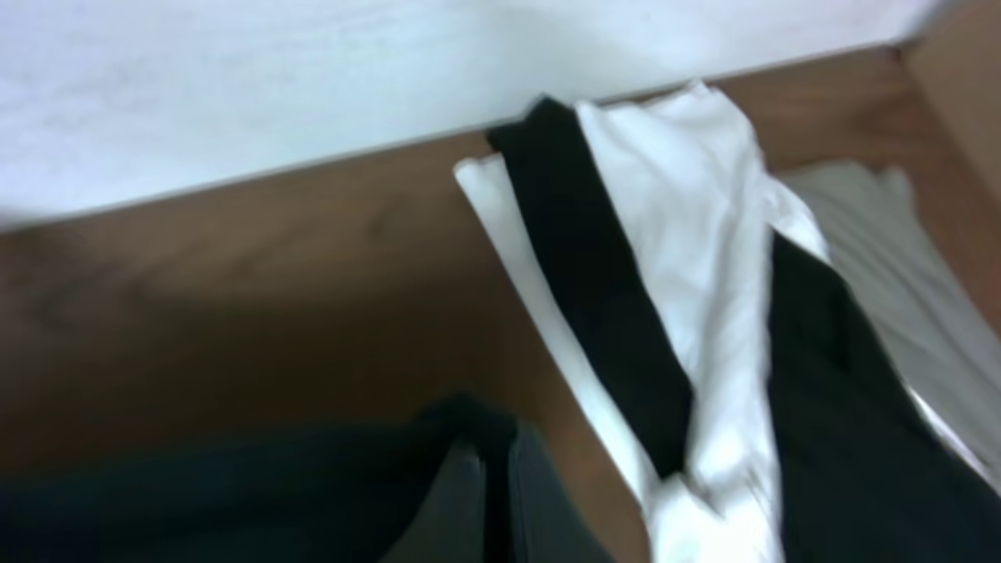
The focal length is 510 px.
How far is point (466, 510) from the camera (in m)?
0.063
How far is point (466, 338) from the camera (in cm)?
43.7
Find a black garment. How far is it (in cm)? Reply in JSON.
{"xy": [887, 501], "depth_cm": 32.7}
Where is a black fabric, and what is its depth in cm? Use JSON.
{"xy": [568, 213], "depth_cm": 45.0}
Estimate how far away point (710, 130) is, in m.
0.451
